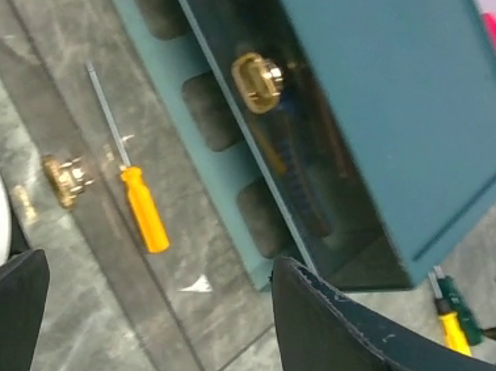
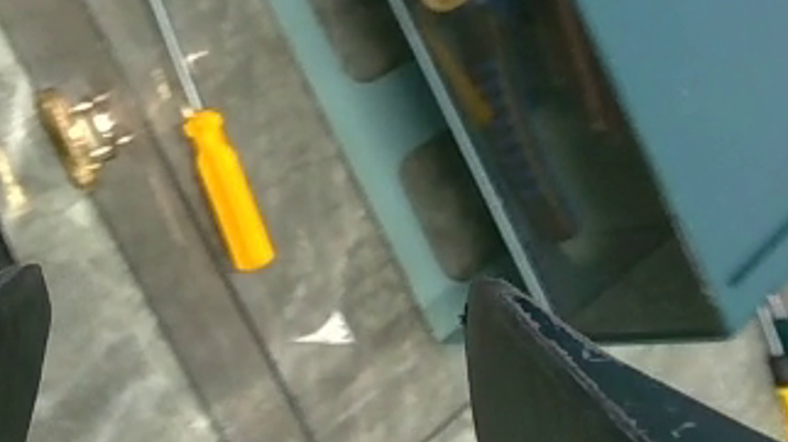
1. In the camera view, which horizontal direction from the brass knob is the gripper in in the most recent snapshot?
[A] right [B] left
A
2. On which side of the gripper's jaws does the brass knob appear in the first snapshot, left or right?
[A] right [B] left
B
